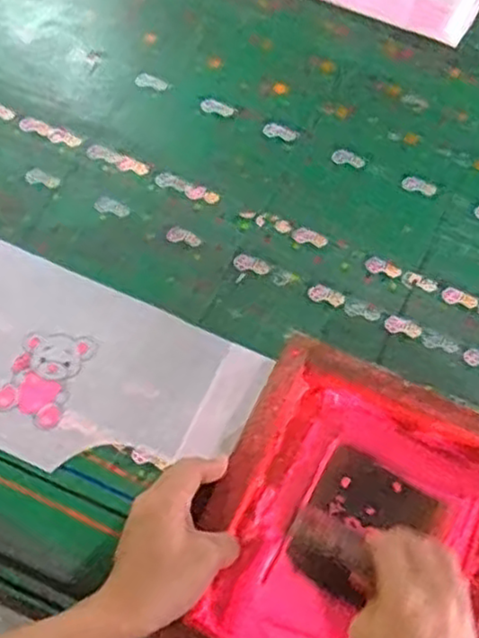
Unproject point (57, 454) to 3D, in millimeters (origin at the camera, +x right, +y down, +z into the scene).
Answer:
(-153, 115, 590)

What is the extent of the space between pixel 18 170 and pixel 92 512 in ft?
1.18

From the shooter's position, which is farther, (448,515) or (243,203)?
(243,203)

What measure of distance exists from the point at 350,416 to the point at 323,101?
33.9 cm

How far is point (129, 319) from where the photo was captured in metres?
0.64

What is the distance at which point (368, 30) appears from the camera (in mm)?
756

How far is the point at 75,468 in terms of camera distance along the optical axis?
587 mm

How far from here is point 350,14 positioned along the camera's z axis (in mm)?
759

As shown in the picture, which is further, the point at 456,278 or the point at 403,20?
the point at 403,20

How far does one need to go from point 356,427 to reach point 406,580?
6.92 inches

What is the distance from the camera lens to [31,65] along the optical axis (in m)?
0.79

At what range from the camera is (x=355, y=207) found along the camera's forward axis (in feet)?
2.25

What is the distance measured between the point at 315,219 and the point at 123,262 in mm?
191

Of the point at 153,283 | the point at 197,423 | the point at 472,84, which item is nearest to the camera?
the point at 197,423

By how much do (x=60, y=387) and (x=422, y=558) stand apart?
0.34 meters

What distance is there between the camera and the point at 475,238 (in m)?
0.68

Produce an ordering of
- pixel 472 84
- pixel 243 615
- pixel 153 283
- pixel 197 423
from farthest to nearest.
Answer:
1. pixel 472 84
2. pixel 153 283
3. pixel 197 423
4. pixel 243 615

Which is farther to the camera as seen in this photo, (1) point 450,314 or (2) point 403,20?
(2) point 403,20

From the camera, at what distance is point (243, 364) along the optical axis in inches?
24.63

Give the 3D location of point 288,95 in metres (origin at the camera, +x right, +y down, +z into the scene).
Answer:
(0.052, -0.232, 0.740)

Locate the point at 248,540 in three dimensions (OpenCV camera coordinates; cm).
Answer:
(0.7, 17.9, 55.1)

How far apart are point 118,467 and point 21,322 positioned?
16.2 centimetres

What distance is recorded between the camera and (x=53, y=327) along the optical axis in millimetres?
636
